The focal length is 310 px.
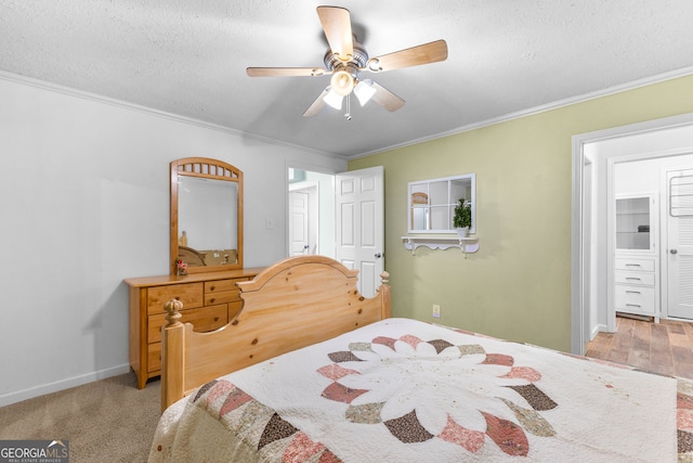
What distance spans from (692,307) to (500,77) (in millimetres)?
4354

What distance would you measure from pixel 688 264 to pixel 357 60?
5.15 metres

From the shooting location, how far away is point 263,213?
353 centimetres

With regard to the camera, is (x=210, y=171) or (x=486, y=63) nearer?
(x=486, y=63)

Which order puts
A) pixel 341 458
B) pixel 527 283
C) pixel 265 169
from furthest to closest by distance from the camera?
pixel 265 169
pixel 527 283
pixel 341 458

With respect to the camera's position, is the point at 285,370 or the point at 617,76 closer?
the point at 285,370

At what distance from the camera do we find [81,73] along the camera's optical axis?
215 cm

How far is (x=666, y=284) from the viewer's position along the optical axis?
4168 millimetres

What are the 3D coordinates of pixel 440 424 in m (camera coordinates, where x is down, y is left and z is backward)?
(0.56, -0.27, -0.91)

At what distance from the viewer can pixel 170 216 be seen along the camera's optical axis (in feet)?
9.41

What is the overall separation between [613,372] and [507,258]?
69.1 inches

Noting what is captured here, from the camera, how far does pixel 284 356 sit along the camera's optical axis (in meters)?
1.42

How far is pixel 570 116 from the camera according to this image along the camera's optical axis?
2574 mm

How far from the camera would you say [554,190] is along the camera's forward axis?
266 cm

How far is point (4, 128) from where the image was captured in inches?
85.1

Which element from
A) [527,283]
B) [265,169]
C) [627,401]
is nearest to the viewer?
[627,401]

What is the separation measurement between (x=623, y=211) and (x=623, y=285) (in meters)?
1.07

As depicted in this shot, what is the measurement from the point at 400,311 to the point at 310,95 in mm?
2612

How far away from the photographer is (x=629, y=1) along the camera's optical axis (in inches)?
58.6

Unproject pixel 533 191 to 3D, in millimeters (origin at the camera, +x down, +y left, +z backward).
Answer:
(-357, -1663, -2783)

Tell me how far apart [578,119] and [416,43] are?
1651 millimetres

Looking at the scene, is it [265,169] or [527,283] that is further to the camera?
[265,169]

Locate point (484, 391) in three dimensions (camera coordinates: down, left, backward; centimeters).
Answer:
(56, -48, -109)
